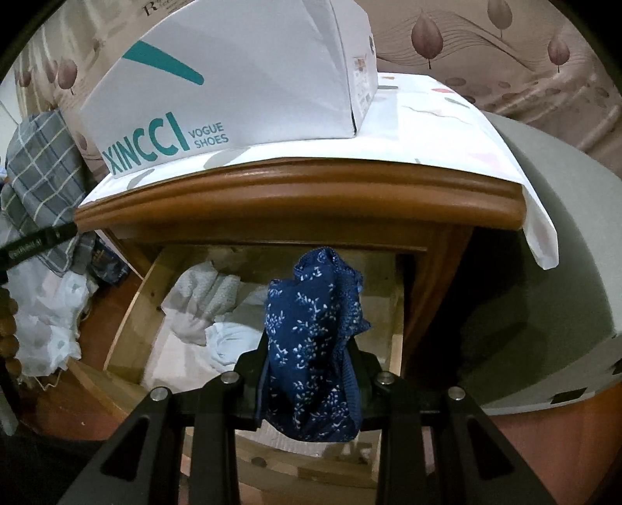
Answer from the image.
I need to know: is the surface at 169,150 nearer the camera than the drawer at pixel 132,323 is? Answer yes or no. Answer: yes
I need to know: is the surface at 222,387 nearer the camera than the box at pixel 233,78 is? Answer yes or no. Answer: yes
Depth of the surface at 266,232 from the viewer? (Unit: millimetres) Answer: Estimated at 187mm.
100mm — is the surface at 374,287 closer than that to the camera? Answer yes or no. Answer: no
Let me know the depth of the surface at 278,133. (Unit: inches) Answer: Roughly 5.0in.
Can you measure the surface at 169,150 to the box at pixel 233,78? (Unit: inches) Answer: Approximately 3.7in.
